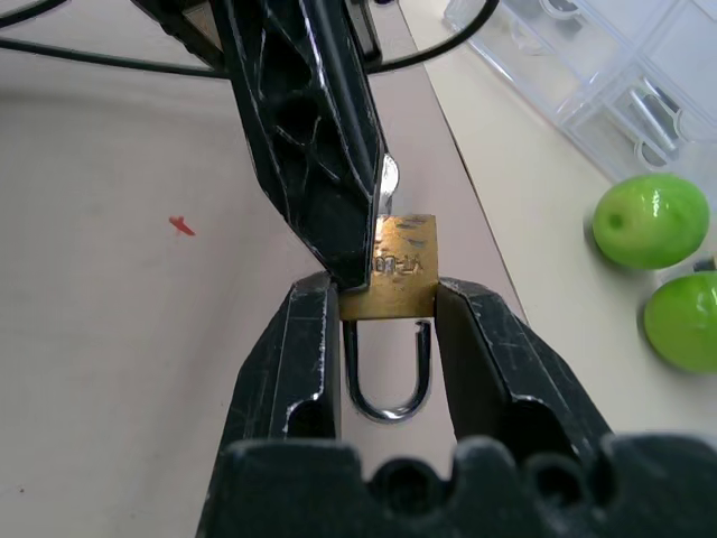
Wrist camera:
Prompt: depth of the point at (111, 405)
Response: 19.4 centimeters

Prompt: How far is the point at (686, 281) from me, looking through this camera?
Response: 31.4 centimeters

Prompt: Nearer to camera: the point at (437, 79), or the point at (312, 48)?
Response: the point at (312, 48)

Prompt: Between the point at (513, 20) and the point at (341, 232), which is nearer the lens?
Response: the point at (341, 232)

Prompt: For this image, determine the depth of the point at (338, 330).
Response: 9.1 centimeters

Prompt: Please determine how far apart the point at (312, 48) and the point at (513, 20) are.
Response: 37.7 centimeters

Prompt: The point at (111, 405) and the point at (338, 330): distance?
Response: 15.3 centimeters

